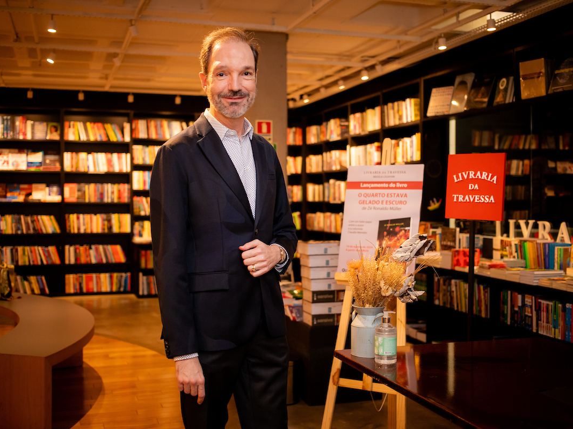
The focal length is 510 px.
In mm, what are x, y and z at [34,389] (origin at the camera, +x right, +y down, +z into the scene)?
(-1337, 931, 2671)

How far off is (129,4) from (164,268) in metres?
3.47

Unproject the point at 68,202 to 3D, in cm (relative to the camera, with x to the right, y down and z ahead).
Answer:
(-320, -18, 740)

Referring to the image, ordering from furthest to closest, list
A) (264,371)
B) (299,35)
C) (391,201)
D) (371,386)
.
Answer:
(299,35) → (391,201) → (371,386) → (264,371)

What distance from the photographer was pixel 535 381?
1.43 m

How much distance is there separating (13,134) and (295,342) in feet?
19.2

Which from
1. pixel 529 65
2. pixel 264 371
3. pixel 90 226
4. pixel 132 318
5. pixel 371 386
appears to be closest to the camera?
pixel 264 371

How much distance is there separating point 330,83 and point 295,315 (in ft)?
14.4

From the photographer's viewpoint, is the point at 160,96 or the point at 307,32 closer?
the point at 307,32

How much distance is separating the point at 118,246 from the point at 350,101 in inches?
157

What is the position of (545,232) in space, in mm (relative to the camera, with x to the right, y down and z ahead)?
(1996, 138, 3952)

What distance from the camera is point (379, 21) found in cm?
459

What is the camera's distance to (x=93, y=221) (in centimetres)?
746

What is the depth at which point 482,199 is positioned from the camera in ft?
8.81

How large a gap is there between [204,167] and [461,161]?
1.80 metres

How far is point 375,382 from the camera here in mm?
2640

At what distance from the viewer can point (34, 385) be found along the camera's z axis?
105 inches

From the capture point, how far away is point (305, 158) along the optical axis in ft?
27.2

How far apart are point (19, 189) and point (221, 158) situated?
23.0 feet

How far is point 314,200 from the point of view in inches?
315

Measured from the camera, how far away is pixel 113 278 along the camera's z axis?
24.7ft

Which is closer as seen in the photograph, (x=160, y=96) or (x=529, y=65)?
(x=529, y=65)

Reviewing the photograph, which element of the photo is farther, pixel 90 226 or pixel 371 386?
pixel 90 226
